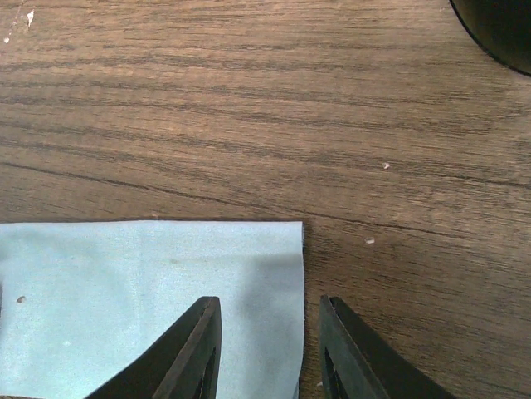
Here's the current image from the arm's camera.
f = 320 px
fingers to the light blue cloth at pixel x=93, y=290 forward along the gripper's axis	1 inch
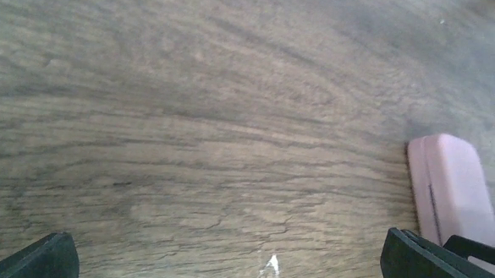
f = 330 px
fingers to the pink case at pixel x=447, y=173 forward along the gripper's axis	6 inches
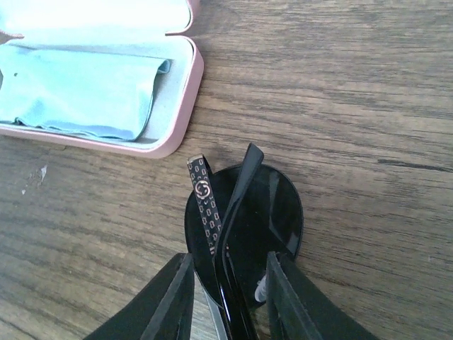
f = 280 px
fingers to the case lid at pixel x=46, y=21 forward along the gripper's axis	5 inches
